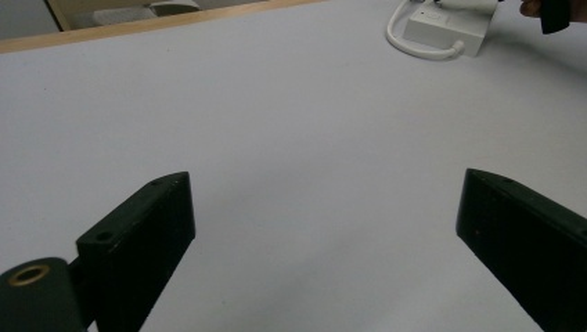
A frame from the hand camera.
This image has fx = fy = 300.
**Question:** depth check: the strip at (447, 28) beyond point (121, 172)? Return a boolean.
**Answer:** True

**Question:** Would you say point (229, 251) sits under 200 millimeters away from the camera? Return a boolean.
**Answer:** True

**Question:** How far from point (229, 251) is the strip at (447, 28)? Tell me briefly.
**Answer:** 342 millimeters or so.

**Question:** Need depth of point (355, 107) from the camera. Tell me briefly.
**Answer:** Depth: 266 millimeters.

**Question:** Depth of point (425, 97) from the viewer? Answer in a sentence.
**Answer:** The camera is 281 millimeters from point (425, 97).

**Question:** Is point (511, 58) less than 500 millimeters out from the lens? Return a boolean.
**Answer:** True

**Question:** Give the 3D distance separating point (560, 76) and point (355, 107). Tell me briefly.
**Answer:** About 243 millimeters, straight-line.

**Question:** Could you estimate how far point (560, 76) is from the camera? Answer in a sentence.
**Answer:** I'd estimate 321 millimeters.

